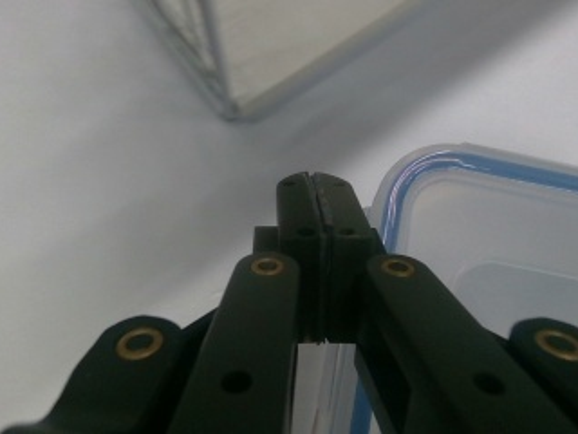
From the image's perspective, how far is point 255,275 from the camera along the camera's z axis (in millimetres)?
76

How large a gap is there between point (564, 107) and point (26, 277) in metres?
0.24

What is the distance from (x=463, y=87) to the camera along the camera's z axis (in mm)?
179

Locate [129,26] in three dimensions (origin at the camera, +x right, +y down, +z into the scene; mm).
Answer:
(-73, -87, 176)

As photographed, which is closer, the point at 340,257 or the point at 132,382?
the point at 132,382

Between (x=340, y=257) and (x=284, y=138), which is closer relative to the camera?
(x=340, y=257)

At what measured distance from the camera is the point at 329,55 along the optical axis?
0.18 metres

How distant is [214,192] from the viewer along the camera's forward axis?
162 millimetres

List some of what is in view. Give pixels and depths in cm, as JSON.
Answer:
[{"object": "box", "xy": [533, 234], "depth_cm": 16.8}]

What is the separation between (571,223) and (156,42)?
19.9cm

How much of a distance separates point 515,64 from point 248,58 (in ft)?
0.41

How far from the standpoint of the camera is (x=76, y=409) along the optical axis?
0.05 metres

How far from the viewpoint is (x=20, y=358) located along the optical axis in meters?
0.14

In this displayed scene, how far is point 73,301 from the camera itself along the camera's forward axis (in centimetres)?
15.0

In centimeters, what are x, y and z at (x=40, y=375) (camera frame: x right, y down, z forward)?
(-9.2, 5.9, 14.3)

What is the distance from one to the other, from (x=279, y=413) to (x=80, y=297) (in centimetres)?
12.9

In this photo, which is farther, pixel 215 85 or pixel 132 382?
pixel 215 85

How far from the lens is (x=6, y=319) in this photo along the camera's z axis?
14.7 cm
